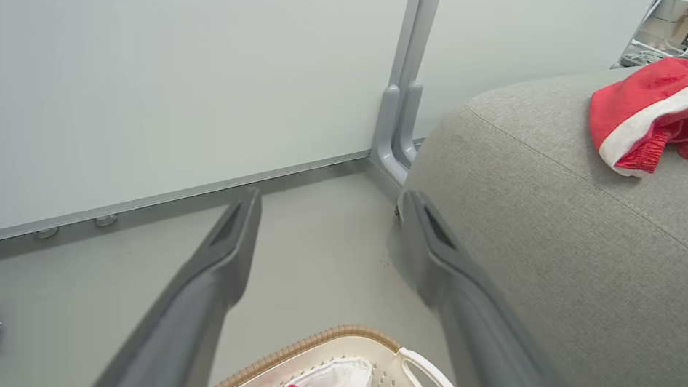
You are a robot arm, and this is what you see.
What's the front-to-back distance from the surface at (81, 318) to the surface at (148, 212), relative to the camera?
17.9 cm.
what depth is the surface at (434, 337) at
56.9 cm.
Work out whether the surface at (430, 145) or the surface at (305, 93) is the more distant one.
The surface at (305, 93).
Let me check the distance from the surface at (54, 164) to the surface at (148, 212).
21.2 cm.
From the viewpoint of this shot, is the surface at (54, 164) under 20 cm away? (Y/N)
N.
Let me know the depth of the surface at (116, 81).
46.0 cm.
